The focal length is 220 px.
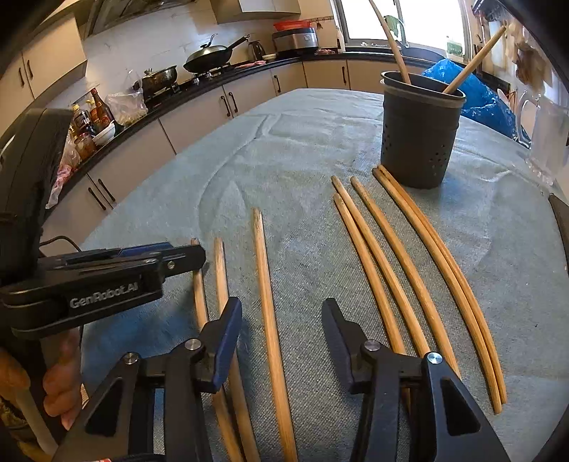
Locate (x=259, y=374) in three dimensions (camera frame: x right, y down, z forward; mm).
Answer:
(-11, 67, 99)

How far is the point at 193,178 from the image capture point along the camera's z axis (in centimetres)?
24.4

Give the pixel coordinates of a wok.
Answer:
(210,57)

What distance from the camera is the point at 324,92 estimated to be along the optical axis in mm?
401

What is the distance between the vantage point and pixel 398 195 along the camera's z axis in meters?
0.152

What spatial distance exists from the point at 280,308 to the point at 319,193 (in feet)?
0.334

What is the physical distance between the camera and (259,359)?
104 millimetres

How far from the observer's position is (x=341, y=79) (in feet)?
3.659

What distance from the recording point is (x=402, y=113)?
12.4cm

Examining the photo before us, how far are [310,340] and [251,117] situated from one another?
0.390 metres

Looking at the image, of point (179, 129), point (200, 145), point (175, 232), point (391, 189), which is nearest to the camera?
point (391, 189)

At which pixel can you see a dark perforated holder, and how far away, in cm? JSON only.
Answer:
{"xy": [418, 141], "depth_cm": 13.4}

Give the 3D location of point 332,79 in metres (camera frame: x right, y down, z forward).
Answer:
(0.356, -1.143, 1.152)

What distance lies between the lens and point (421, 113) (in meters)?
0.114

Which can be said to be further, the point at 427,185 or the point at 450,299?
the point at 427,185

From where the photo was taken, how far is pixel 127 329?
0.129m

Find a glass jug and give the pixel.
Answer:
(544,131)

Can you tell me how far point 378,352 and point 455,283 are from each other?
78 millimetres

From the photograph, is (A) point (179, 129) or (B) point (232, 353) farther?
(A) point (179, 129)

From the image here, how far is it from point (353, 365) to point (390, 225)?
0.354ft
